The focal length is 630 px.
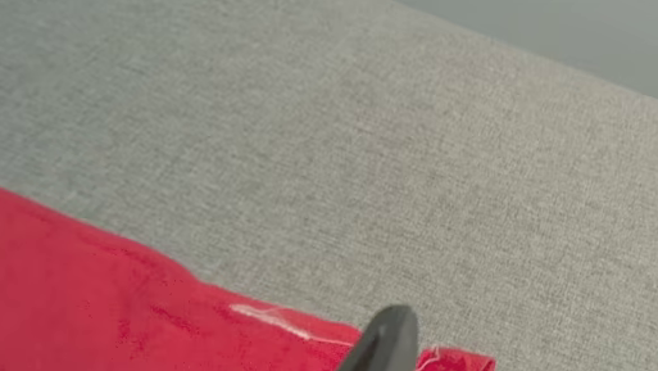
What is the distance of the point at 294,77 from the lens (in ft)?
0.965

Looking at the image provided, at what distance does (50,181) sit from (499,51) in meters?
0.200

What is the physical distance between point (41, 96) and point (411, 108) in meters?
0.140

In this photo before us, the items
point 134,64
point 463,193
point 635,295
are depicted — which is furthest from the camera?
point 134,64

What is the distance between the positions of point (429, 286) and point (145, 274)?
0.091 m

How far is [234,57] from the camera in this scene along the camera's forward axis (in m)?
0.301

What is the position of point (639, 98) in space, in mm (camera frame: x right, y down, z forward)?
(155, -47, 303)

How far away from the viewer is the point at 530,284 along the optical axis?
22.5 cm

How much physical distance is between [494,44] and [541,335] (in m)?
0.168

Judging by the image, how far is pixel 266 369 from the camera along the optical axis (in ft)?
0.654

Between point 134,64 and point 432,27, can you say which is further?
point 432,27

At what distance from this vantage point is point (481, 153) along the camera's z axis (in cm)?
26.8

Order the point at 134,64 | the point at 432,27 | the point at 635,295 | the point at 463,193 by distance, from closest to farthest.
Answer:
the point at 635,295, the point at 463,193, the point at 134,64, the point at 432,27

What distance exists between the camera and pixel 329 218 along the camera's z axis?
0.244m

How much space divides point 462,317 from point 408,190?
5.9cm

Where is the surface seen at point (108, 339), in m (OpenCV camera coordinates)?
(-0.065, 0.047, 0.212)

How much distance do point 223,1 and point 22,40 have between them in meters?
0.082

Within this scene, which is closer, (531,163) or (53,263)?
(53,263)

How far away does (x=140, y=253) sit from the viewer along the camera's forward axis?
0.229 meters

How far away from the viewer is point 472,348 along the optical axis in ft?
0.685

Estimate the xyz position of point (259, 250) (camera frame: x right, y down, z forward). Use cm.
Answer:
(-2.3, 2.3, 23.5)

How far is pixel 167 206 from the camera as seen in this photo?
0.247 m

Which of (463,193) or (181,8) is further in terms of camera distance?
(181,8)
